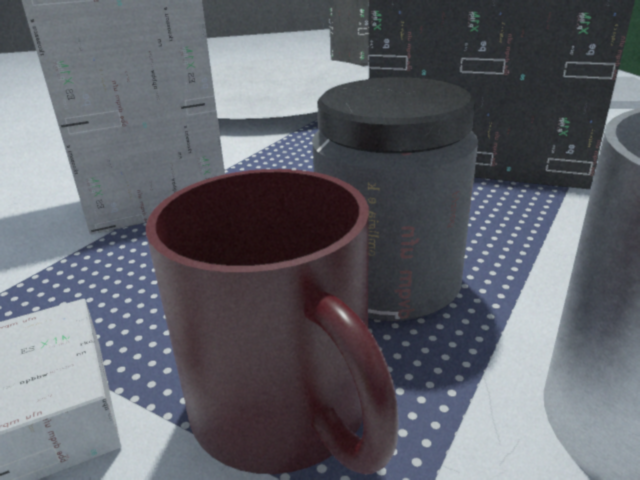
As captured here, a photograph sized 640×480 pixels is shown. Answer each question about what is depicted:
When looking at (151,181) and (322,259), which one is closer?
(322,259)

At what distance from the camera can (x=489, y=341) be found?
9.87 inches

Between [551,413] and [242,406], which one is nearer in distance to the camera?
[242,406]

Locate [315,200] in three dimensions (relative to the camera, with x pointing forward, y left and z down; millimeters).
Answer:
(212, 2, -16)

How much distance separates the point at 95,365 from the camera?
0.21 m

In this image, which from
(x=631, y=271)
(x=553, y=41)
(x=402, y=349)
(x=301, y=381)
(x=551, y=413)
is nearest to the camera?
(x=631, y=271)

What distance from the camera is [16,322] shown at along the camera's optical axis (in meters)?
0.23

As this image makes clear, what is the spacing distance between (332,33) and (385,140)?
0.58 m

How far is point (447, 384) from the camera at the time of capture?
0.23 metres

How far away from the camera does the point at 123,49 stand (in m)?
0.31

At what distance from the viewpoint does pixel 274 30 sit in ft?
3.33

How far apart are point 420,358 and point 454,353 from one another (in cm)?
1.6

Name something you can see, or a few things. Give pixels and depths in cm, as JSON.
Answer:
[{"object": "mug", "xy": [266, 318], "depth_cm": 15.9}]

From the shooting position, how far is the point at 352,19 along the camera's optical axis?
0.71m

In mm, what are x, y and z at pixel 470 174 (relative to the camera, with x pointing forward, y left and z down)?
(239, -67, -29)

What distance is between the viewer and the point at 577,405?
0.614 ft

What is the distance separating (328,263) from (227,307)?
0.03m

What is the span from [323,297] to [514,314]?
148 millimetres
